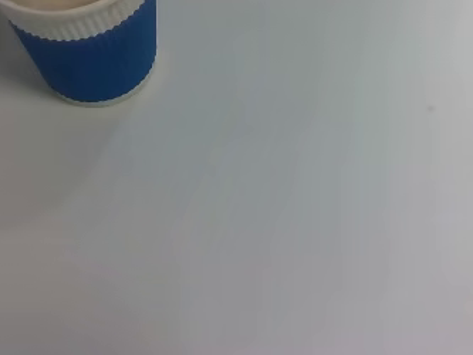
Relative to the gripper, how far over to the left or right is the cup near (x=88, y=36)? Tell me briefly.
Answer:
Roughly 65 mm left.
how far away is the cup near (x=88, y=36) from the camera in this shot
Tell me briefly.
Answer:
Roughly 345 mm from the viewpoint.
